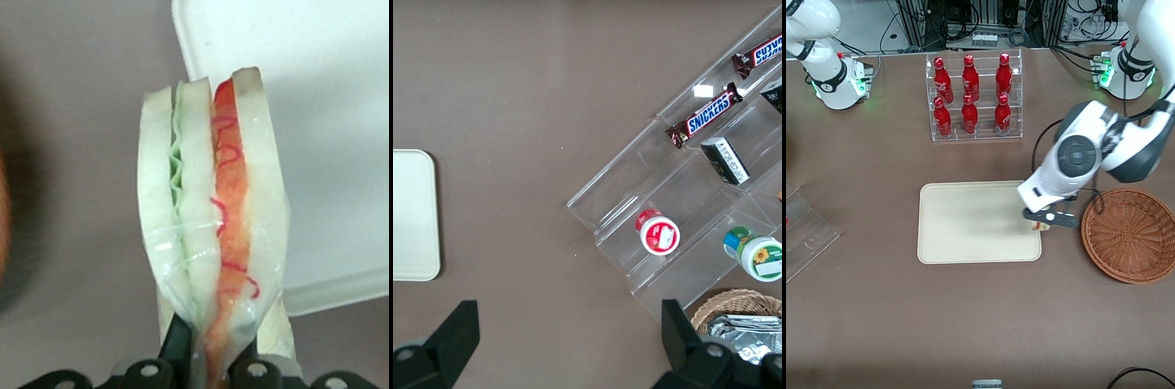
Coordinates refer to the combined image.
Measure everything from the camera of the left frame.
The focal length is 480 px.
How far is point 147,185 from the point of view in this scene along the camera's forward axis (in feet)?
0.560

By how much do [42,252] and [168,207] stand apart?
0.240 meters

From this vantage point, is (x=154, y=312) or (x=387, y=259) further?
(x=154, y=312)

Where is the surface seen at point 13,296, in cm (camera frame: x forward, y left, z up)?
(39.1, 13.9, -7.9)

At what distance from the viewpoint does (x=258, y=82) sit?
181 mm

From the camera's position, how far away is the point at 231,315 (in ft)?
0.462

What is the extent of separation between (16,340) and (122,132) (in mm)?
199

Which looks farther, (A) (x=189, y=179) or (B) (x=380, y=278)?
(B) (x=380, y=278)

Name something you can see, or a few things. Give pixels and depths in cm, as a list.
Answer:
- sandwich (213, 199): 15.7 cm

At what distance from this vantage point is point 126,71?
322mm

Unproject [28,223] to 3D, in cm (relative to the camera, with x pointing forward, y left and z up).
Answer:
(36.6, 12.0, -2.1)

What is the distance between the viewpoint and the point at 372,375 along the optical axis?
1.308ft

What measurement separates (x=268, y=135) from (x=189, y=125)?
0.031m

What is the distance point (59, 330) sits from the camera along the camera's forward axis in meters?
0.401

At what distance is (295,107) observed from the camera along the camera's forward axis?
0.319m

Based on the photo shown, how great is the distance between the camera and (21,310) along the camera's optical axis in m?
0.395

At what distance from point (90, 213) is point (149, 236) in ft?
0.686

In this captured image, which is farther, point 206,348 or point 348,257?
point 348,257
